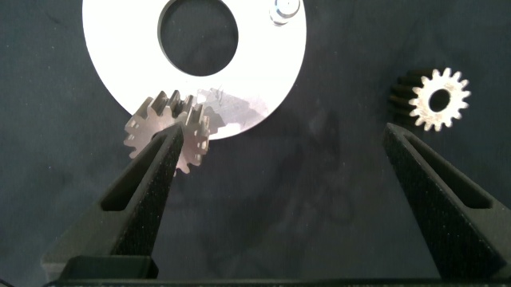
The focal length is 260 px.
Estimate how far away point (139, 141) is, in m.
0.129
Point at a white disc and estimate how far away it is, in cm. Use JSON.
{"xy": [242, 92], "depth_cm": 17.5}
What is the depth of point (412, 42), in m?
0.181
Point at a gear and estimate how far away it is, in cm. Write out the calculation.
Position in the image: (428, 96)
Edge pixels: (428, 71), (433, 125)
Size in the image = √((433 - 428)² + (125 - 71)²) = 54 px
True size ≈ 3.6 cm
Depth = focal length × true size / size in the image = 260 × 3.6 / 54 = 17.3 cm
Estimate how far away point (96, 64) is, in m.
0.163
